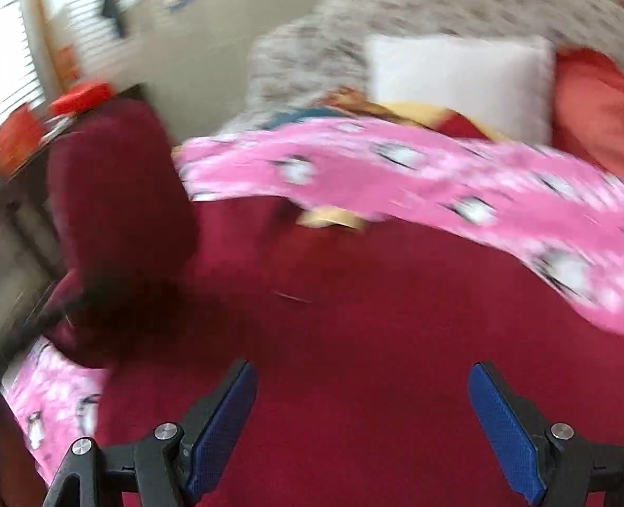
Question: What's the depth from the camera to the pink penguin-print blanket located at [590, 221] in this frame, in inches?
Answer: It's 8.8 inches away.

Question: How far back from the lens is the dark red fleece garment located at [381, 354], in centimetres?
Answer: Looks like 18.4 centimetres.

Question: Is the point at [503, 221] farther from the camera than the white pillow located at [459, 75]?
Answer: Nope.

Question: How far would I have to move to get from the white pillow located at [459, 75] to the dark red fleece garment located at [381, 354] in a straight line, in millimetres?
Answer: Roughly 601 millimetres.

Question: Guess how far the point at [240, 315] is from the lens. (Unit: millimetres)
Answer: 231 millimetres, roughly.

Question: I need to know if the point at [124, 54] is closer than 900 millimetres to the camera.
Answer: Nope.

